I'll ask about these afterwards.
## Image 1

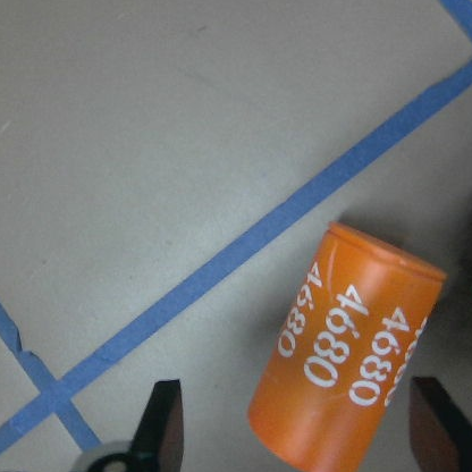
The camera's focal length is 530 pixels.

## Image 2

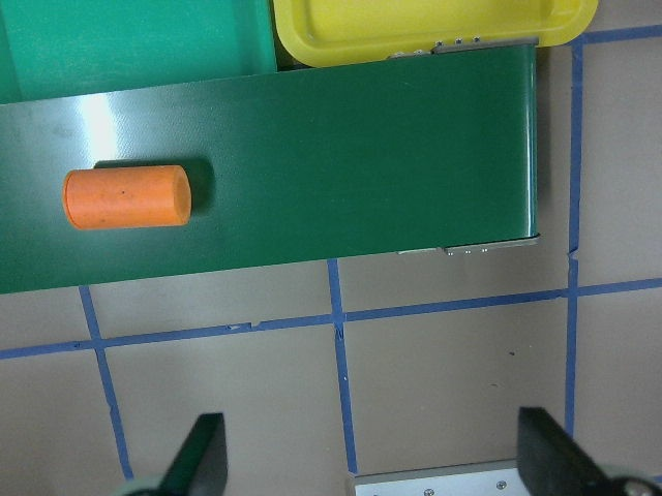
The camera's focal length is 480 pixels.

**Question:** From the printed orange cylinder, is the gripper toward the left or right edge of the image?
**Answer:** right

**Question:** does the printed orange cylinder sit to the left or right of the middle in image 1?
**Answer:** right

